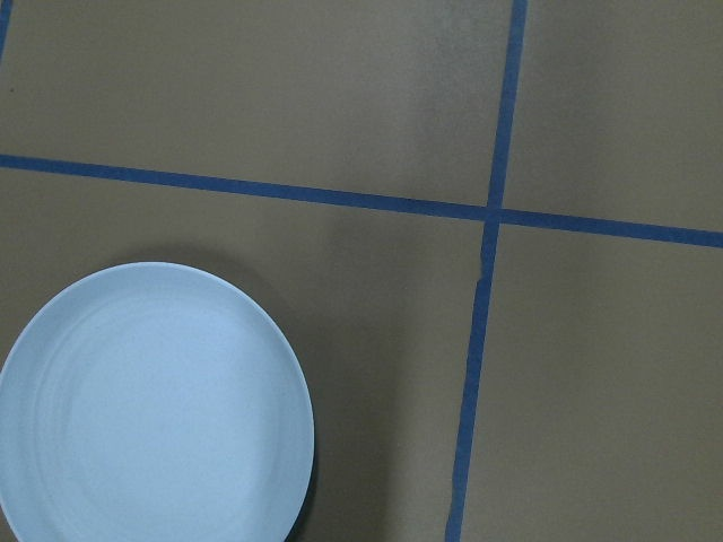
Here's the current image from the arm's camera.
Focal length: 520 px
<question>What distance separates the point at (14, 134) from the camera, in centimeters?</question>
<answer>40.7 cm</answer>
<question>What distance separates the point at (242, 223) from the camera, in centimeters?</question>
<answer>38.2 cm</answer>
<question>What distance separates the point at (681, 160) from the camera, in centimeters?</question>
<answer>35.2 cm</answer>
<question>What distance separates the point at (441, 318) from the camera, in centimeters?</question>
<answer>36.1 cm</answer>
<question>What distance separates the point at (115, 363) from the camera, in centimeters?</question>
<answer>37.6 cm</answer>
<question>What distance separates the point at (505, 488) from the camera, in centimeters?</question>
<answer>34.8 cm</answer>
